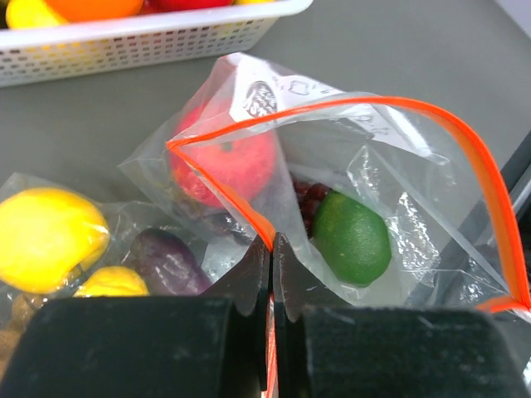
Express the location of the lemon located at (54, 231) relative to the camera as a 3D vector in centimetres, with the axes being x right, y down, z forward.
(-15.1, 2.3, 22.5)
